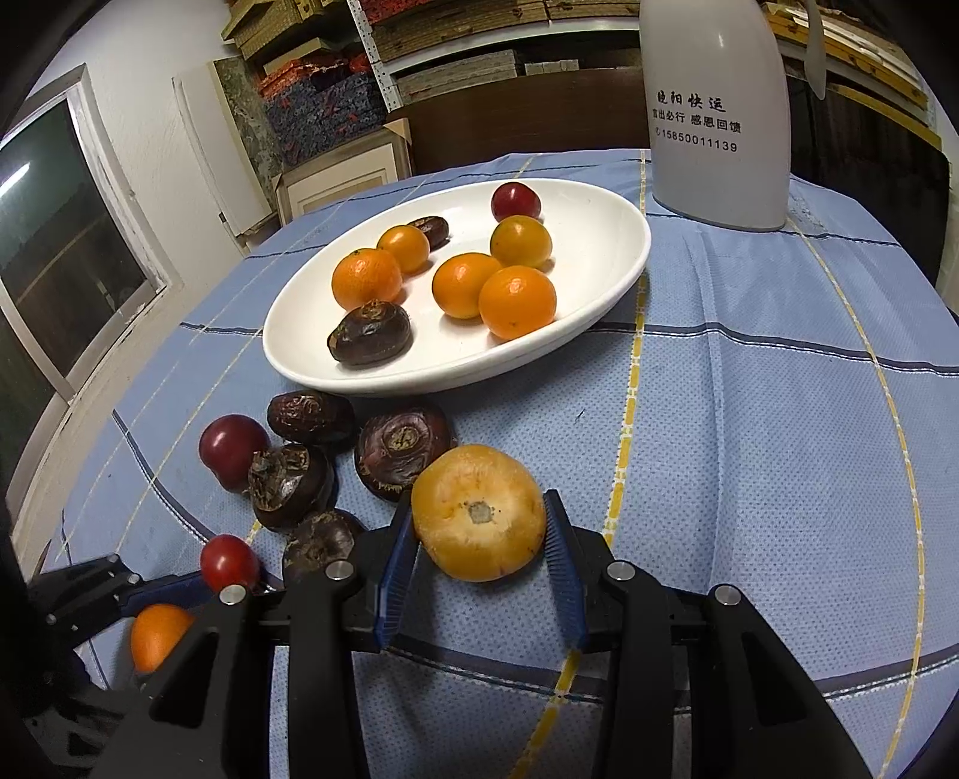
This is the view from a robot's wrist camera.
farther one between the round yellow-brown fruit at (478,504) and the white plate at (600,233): the white plate
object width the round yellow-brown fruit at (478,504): 39 millimetres
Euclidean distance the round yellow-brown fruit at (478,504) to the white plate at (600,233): 201 millimetres
